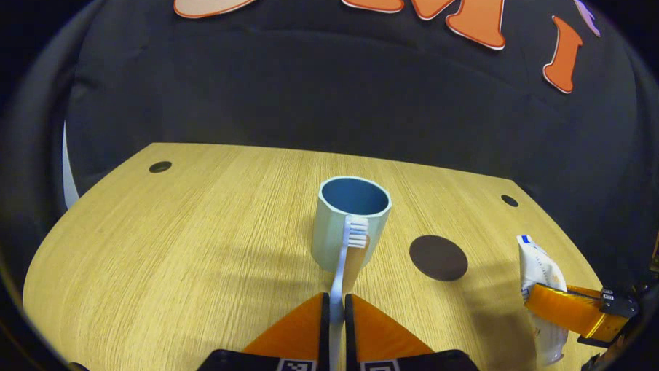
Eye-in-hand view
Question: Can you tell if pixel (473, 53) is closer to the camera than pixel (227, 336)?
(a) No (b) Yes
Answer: (a)

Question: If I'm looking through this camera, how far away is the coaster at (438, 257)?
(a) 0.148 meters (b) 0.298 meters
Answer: (b)

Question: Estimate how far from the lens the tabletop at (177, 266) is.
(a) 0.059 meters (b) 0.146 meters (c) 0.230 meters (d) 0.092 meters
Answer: (c)

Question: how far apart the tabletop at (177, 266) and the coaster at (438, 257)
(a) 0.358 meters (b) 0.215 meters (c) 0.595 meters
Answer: (a)

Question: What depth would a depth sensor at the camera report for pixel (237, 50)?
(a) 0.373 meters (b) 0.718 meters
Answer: (a)

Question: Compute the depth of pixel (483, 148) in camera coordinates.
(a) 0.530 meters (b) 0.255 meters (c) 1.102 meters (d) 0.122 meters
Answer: (a)

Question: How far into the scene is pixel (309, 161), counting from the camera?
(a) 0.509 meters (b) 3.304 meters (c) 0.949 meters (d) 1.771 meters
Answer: (a)

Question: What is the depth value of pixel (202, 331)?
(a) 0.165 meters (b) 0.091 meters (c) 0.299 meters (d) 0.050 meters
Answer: (a)

